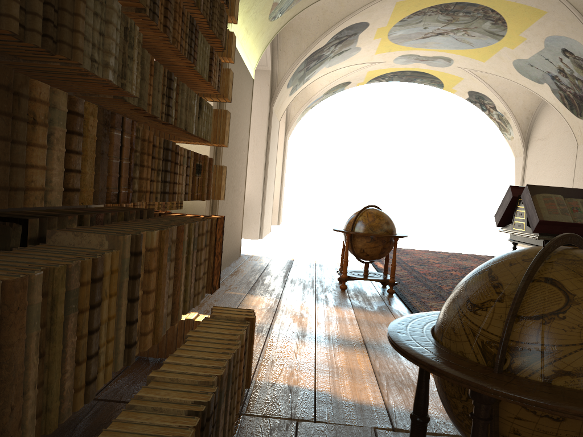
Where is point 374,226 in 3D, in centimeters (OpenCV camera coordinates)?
(135, -4, 823)

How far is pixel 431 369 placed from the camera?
168 cm

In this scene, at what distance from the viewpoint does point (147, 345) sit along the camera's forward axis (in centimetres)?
243

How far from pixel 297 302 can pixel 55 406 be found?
560 centimetres

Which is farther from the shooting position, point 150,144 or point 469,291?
point 150,144

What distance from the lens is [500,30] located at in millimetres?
16282

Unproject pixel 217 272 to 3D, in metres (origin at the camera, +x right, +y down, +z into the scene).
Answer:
(-0.58, 0.34, 3.93)

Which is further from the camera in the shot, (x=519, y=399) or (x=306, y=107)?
(x=306, y=107)

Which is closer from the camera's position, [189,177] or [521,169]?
[189,177]

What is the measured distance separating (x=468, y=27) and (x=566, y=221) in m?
11.4

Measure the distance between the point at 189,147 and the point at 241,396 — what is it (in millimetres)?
5163

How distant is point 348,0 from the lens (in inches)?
542

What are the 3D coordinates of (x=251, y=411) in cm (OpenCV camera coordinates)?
(-27, 125, 346)

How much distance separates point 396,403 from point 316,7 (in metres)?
12.6

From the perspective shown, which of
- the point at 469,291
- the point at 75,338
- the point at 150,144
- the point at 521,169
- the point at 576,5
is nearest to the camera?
the point at 75,338

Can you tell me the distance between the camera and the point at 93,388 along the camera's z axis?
6.02 feet

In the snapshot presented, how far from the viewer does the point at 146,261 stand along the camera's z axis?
2.38m

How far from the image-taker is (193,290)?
11.0 feet

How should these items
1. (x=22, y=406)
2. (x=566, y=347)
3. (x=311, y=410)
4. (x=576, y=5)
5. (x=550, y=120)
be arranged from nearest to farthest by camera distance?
(x=22, y=406) → (x=566, y=347) → (x=311, y=410) → (x=576, y=5) → (x=550, y=120)

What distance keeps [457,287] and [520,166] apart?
24.1 metres

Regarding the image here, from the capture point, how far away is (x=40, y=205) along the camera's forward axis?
4.41 ft

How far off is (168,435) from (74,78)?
133cm

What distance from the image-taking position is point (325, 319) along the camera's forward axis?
6260 millimetres
